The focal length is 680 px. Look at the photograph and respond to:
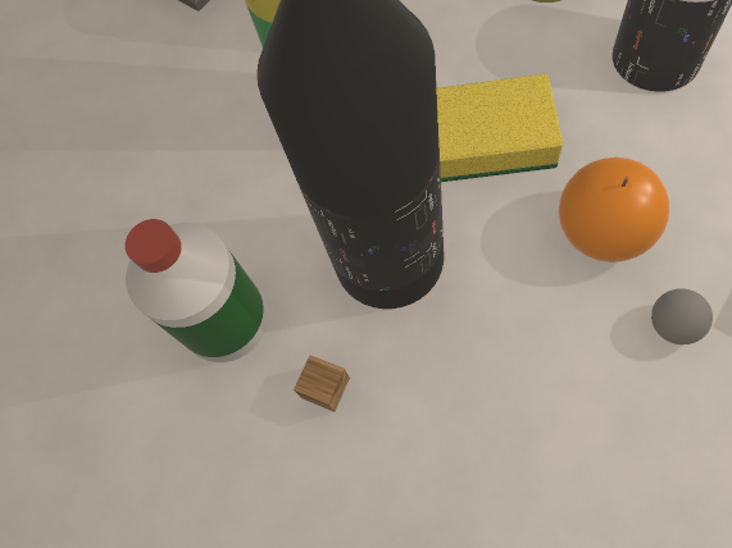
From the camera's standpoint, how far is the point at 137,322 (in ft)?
1.805

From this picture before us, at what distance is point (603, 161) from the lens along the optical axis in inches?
19.06

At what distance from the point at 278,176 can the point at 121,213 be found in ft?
0.461

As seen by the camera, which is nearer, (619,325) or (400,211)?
(400,211)

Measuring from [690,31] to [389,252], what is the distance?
291 millimetres

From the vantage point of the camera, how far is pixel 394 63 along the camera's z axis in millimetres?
302

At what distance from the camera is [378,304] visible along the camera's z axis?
51.9 cm

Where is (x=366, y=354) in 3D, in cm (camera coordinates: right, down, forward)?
(0.0, 6.1, 51.6)

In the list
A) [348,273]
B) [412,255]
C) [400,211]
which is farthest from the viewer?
[348,273]

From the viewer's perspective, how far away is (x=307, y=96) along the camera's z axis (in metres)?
0.306

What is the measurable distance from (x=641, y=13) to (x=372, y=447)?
1.259 ft

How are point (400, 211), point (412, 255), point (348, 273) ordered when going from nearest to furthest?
1. point (400, 211)
2. point (412, 255)
3. point (348, 273)

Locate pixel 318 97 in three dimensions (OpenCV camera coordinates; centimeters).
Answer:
(-2.1, -7.9, 30.4)

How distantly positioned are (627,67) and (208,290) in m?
0.390

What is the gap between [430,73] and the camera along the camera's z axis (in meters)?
0.321

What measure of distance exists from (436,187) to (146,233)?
0.177m

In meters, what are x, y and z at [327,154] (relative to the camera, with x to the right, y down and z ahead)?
(-0.019, -0.058, 0.329)

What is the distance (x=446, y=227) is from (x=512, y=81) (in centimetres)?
13.2

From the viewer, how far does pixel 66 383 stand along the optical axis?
53.7cm

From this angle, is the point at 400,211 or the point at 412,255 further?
the point at 412,255

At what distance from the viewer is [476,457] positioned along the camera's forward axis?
476 mm

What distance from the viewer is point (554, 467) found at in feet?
1.533
